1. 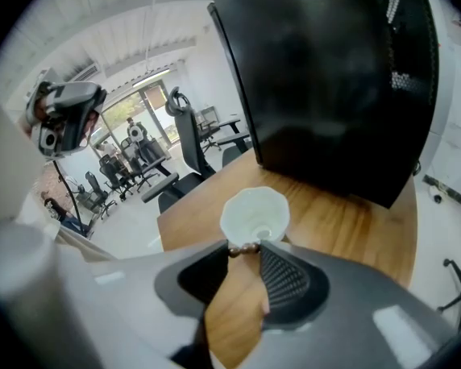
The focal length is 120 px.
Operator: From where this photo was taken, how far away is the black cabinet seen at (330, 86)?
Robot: About 0.111 m
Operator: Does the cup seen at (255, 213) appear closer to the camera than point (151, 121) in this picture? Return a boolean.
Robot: True
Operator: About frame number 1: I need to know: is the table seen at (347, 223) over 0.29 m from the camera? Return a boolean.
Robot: False
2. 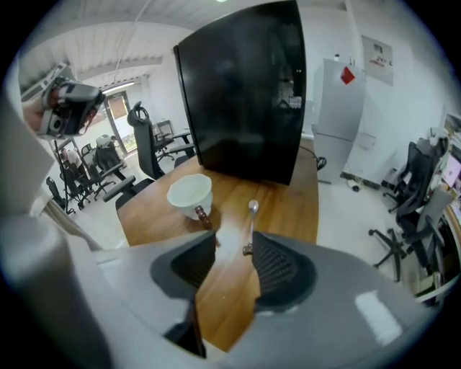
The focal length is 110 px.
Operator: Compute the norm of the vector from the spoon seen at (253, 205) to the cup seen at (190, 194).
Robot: About 0.170 m
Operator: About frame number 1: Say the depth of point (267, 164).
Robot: About 0.358 m
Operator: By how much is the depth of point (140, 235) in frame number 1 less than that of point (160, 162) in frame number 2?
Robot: 0.772 m
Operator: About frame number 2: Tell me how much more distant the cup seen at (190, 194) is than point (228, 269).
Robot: About 0.114 m
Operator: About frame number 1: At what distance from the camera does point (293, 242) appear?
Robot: About 0.187 m
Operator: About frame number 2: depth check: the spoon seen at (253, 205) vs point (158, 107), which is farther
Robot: Point (158, 107)
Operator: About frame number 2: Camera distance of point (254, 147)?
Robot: About 0.286 m
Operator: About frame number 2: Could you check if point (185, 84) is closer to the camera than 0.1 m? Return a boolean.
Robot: False
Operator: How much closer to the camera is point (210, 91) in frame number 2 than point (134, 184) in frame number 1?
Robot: 2.610 m
